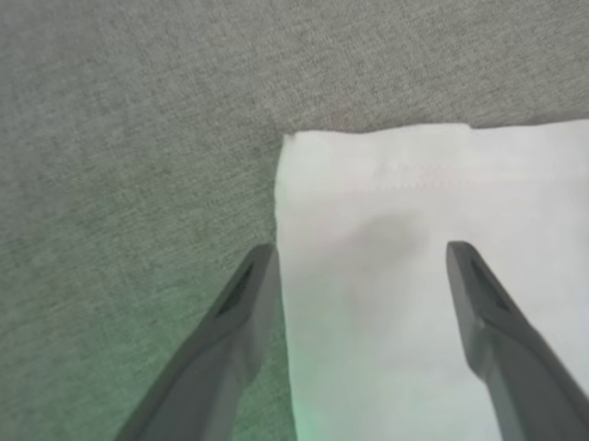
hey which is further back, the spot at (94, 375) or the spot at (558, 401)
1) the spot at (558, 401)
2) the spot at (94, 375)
2)
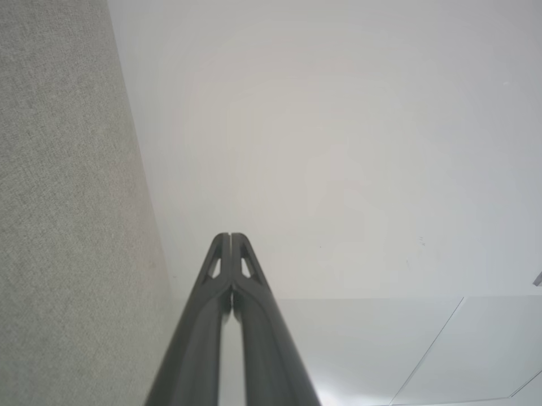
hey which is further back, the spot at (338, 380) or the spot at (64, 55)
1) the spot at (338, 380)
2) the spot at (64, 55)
1)
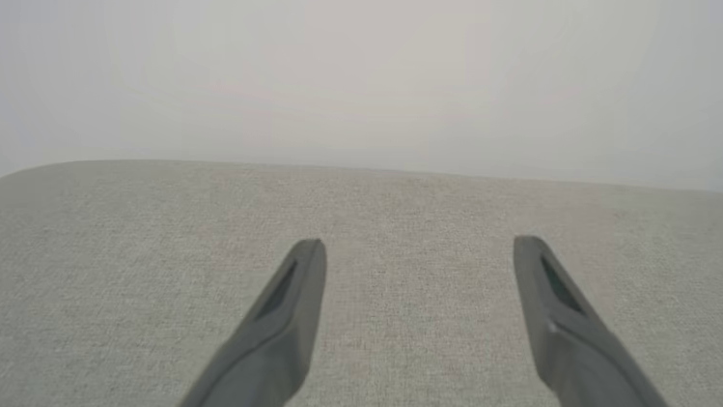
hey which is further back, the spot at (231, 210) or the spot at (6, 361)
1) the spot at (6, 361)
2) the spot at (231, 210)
2)
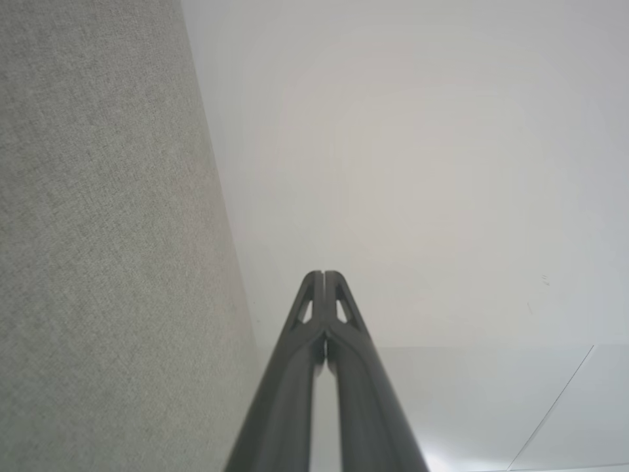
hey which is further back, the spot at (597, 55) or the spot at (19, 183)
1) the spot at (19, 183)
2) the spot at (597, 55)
2)
